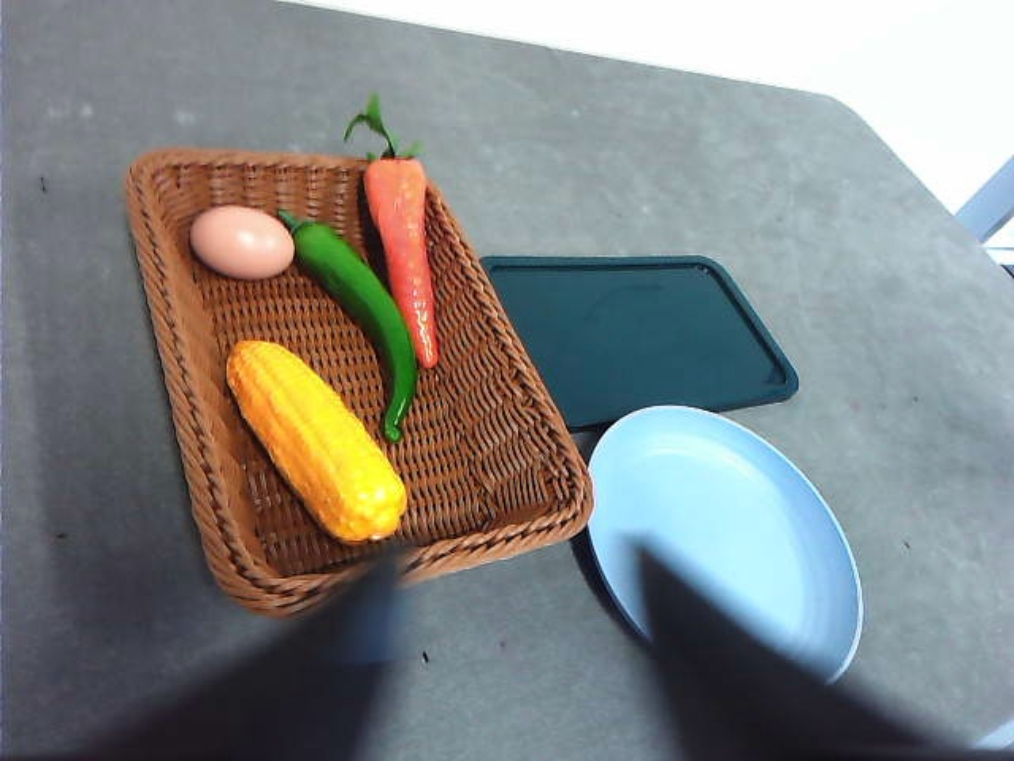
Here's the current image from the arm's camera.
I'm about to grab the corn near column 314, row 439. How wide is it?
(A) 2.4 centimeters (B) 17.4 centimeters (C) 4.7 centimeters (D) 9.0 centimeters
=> C
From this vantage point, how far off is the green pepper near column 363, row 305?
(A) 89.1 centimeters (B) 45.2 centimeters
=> B
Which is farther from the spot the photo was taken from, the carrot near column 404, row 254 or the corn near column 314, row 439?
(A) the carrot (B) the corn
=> A
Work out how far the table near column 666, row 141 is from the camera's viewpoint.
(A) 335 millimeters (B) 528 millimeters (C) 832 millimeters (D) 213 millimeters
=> C
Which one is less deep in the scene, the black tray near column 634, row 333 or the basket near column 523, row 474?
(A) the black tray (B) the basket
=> B
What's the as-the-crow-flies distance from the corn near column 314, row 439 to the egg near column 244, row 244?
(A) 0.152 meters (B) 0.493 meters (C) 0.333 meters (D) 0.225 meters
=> A
